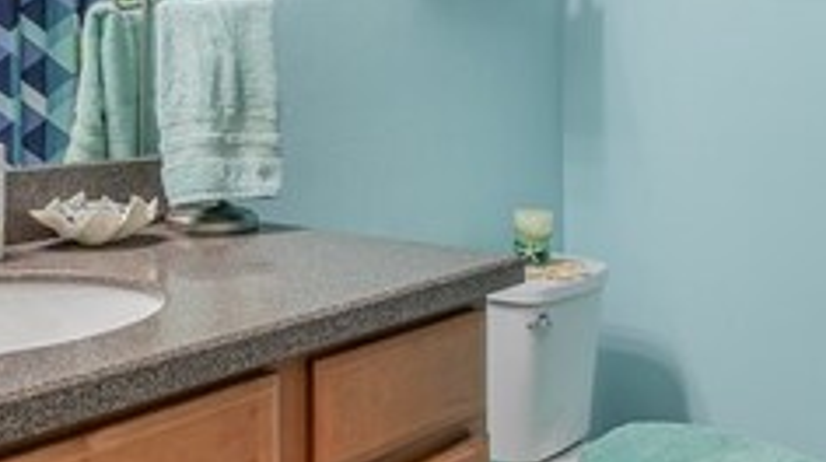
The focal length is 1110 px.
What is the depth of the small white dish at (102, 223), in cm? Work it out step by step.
Endpoints: (29, 214), (156, 221)
Actual size ≈ 17.0 cm
Apparent size = √((156 - 29)² + (221 - 214)²) = 127 px
Depth = focal length × actual size / apparent size = 1110 × 17.0 / 127 = 148.6 cm
